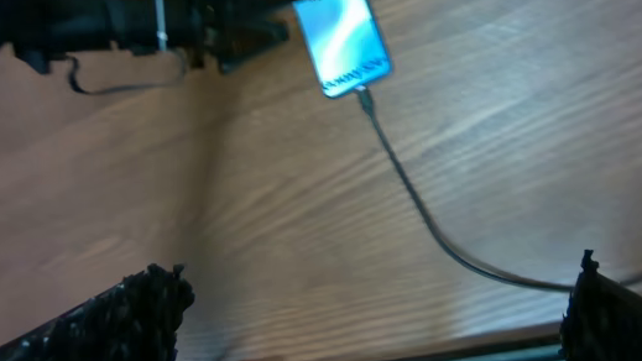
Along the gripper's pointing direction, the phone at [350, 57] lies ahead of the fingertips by 32.3cm.
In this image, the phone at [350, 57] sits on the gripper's left.
